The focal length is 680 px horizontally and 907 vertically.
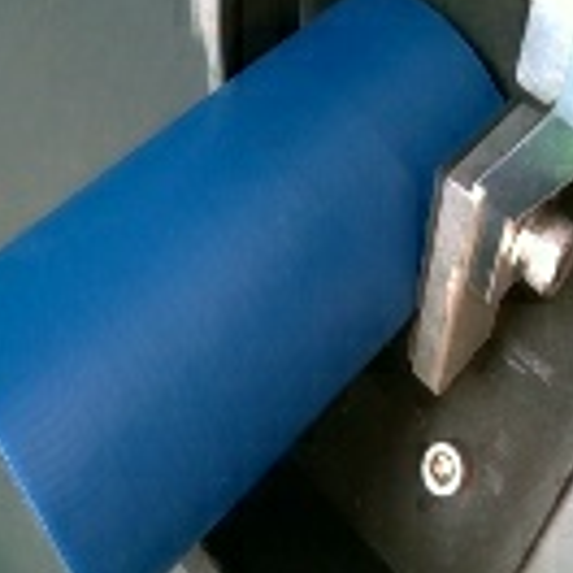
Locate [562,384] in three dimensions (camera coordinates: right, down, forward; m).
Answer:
(0.059, 0.016, 0.143)

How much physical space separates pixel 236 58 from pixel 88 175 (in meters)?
0.106

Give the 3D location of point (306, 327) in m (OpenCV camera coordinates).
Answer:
(0.003, 0.005, 0.112)

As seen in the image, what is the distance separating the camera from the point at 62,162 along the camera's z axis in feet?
0.804

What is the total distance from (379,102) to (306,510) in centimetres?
7.4

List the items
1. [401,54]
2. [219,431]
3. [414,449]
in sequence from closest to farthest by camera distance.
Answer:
[219,431] → [401,54] → [414,449]

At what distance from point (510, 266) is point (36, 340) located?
0.075 meters

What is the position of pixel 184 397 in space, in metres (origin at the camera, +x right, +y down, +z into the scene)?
(-0.015, 0.013, 0.102)

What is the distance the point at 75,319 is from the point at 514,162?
70 mm

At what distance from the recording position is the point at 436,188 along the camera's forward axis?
0.113 metres

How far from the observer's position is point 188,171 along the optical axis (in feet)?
0.372

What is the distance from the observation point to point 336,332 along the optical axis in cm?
11.7

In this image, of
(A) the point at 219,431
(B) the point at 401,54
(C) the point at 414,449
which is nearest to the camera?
(A) the point at 219,431

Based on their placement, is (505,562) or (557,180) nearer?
(557,180)

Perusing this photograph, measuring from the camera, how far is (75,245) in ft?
0.349

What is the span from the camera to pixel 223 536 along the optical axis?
13.5 cm

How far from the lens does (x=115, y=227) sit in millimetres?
108

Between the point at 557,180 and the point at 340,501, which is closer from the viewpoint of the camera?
the point at 557,180

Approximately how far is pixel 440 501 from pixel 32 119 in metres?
0.183

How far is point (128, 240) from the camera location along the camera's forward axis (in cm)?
10.6

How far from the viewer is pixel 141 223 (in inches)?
4.25

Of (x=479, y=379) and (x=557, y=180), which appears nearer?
(x=557, y=180)

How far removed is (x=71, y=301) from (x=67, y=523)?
0.080 feet
